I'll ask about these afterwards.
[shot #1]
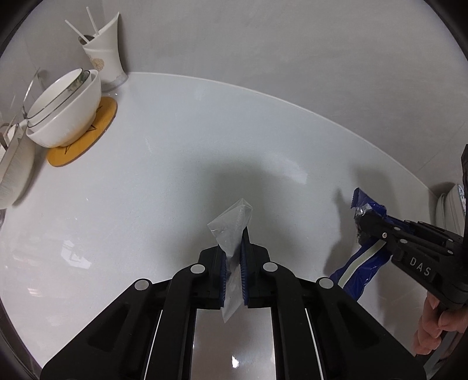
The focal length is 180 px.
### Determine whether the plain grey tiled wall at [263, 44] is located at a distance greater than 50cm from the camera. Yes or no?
no

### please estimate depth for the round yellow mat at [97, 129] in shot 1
23.5cm

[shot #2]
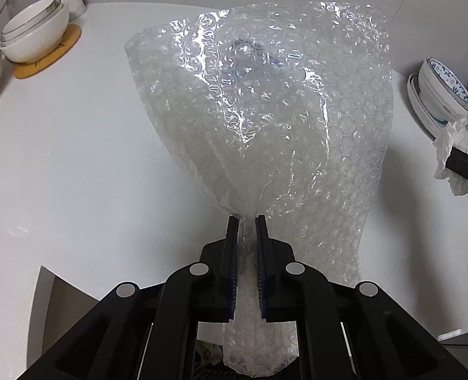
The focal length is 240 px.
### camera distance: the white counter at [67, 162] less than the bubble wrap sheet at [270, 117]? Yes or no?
no

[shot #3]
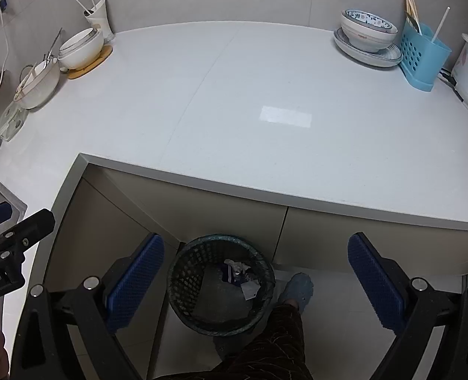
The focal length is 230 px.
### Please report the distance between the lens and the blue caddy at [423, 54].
30.0cm

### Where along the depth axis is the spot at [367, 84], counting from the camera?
38.1cm

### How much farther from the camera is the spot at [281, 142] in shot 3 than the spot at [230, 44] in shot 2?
21.6cm

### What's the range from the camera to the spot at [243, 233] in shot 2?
13.1cm

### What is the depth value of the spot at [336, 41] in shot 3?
42.3cm

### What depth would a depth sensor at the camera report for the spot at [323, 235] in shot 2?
13.8cm

